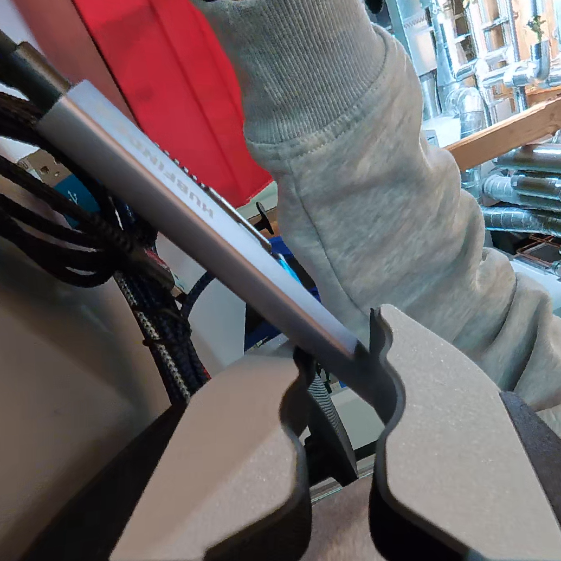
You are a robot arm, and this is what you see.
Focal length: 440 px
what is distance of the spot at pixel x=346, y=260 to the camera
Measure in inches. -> 11.8 inches
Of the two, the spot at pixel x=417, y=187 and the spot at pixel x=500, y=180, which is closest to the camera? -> the spot at pixel x=417, y=187
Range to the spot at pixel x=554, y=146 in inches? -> 106.1 inches
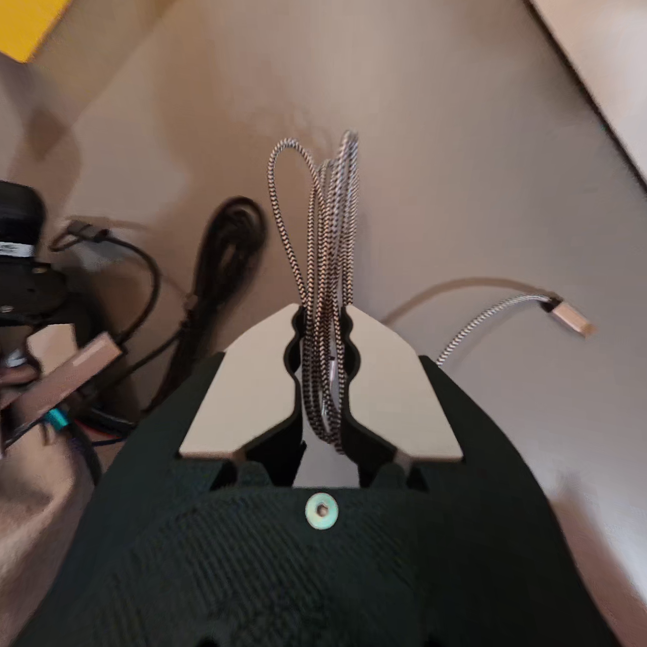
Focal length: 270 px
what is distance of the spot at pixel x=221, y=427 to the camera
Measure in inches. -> 2.7 inches
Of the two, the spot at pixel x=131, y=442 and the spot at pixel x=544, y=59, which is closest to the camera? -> the spot at pixel x=131, y=442
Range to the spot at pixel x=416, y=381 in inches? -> 3.3 inches
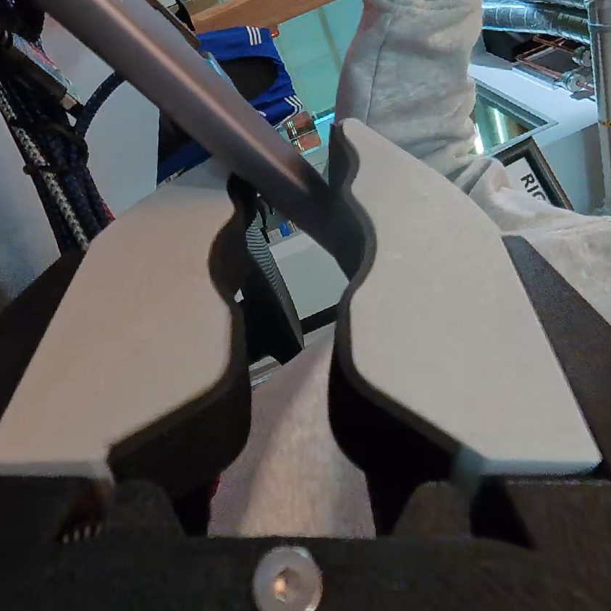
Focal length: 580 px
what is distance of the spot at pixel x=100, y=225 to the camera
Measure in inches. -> 6.0 inches
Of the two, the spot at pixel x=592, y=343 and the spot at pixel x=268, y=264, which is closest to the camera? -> the spot at pixel x=592, y=343
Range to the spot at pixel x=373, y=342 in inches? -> 3.1 inches
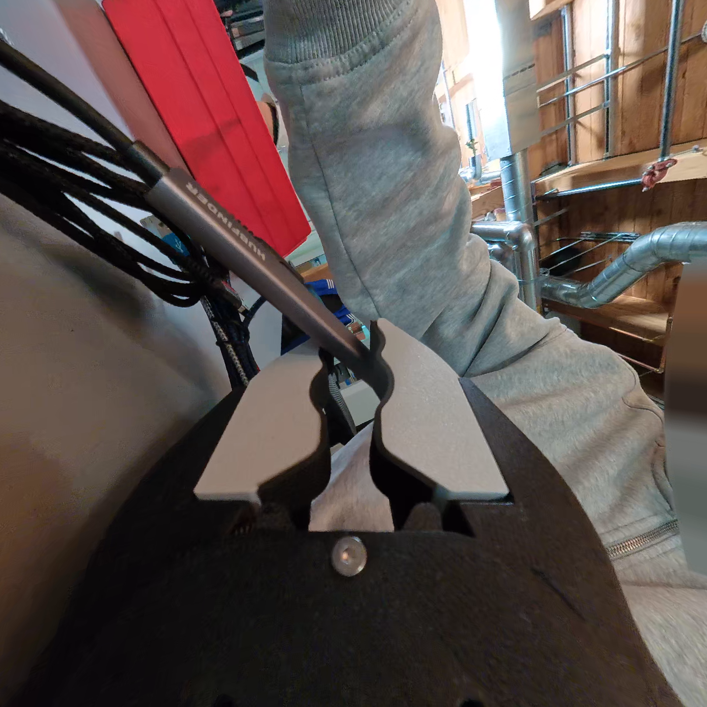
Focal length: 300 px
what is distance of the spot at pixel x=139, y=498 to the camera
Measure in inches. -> 2.5 inches
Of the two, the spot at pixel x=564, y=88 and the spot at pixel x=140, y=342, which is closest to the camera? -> the spot at pixel x=140, y=342
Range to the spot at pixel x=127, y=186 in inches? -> 3.5 inches
